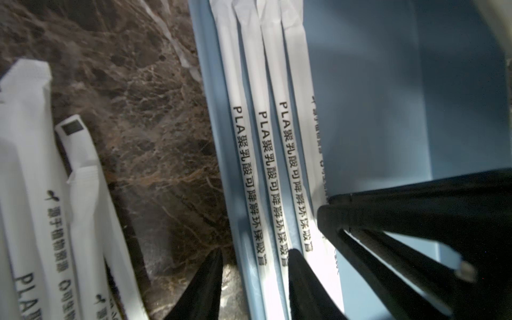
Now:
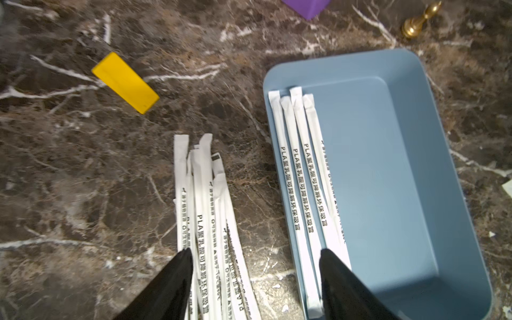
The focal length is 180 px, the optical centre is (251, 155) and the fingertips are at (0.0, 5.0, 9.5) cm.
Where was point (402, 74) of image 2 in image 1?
out of view
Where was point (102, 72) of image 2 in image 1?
out of view
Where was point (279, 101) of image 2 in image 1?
[231, 4]
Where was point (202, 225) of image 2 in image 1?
[36, 298]
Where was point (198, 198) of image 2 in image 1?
[12, 236]
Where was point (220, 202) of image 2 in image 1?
[86, 236]
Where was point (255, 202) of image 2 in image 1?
[181, 219]
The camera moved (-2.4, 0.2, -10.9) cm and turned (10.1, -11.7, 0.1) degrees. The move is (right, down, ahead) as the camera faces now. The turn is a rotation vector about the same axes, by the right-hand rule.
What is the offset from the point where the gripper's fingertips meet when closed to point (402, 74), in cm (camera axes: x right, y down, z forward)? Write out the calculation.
In image 1: out of view, so can't triangulate
Depth by eye ≈ 22.2 cm
Right of the camera ≈ 18.7 cm
Down from the camera ≈ -9.4 cm
Offset = (right, down, depth) - fingertips = (18.7, -9.4, 22.2) - (0.0, 5.0, 9.5) = (18.7, -14.4, 12.7) cm
Would the fingertips close on that exact spot? no
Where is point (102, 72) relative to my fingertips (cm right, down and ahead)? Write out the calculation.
In image 1: out of view, so can't triangulate
Depth by eye ≈ 18.3 cm
Right of the camera ≈ -15.2 cm
Down from the camera ≈ -7.9 cm
Offset = (right, down, depth) - fingertips = (-15.2, -7.9, 18.3) - (0.0, 5.0, 9.5) = (-15.2, -12.9, 8.8) cm
Would the fingertips close on that exact spot? no
